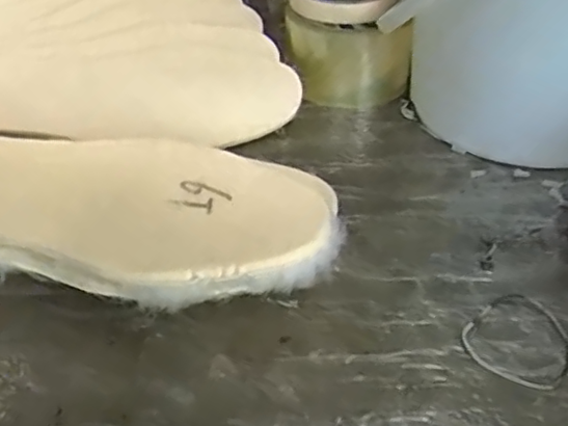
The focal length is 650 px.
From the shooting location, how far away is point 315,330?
34.8 cm

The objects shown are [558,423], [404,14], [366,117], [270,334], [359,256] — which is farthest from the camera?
[366,117]

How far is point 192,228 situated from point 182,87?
0.586 feet

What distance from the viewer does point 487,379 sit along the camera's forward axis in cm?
32.5

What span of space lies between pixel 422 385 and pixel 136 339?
14.9 cm

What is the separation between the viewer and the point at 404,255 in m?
0.39

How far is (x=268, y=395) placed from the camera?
1.043ft

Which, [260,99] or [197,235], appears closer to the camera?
[197,235]

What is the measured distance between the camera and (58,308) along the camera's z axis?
365 mm

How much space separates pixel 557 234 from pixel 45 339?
0.31 meters

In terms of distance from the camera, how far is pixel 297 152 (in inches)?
19.04

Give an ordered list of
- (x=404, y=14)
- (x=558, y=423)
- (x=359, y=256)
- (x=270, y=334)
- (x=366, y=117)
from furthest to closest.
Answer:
(x=366, y=117)
(x=404, y=14)
(x=359, y=256)
(x=270, y=334)
(x=558, y=423)

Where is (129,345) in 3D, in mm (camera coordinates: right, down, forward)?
(-81, 69, 343)

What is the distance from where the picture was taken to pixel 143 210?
0.35 m

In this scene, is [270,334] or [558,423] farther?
[270,334]

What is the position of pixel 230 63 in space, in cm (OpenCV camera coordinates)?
(-4.2, -11.5, 50.5)

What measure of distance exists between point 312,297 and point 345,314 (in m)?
0.02

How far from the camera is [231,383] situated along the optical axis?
32.3cm

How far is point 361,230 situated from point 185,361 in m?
0.14

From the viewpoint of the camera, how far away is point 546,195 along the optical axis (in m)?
0.43

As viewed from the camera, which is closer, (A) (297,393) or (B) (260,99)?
(A) (297,393)

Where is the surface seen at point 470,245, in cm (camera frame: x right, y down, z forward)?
(11.5, 2.0, 39.7)

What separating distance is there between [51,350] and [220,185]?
12.1 cm
